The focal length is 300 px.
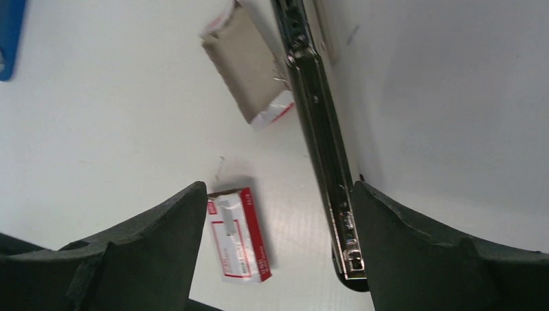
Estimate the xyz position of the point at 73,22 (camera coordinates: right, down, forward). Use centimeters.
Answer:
(-18.0, -11.9, 26.6)

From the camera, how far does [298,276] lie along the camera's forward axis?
8.44 inches

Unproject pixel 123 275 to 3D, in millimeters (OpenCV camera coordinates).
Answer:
(-36, 28, 71)

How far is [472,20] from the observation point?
0.153m

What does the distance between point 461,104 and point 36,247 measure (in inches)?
16.96

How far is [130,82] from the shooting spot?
25.0 centimetres

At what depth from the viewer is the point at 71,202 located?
11.89 inches

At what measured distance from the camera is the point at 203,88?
0.223 metres

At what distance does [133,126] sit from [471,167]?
0.825ft

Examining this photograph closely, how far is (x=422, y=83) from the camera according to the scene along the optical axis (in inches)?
6.53

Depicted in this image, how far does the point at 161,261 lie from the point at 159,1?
21.0cm

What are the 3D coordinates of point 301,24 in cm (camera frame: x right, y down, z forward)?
(1.5, -7.3, 16.3)

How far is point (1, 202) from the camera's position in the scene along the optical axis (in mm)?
350

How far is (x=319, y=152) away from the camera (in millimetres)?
170

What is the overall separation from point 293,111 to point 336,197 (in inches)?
2.55

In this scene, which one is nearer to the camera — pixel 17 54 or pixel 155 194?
pixel 155 194

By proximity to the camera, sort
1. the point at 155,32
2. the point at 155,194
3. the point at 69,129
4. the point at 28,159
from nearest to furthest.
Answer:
1. the point at 155,32
2. the point at 155,194
3. the point at 69,129
4. the point at 28,159

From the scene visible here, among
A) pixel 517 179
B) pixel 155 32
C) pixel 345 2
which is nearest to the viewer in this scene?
pixel 517 179

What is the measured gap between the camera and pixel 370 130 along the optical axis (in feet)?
0.592

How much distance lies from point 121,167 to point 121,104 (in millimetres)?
56

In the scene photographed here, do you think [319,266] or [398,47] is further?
[319,266]

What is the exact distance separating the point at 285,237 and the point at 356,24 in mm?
149

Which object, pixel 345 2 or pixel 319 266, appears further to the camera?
pixel 319 266
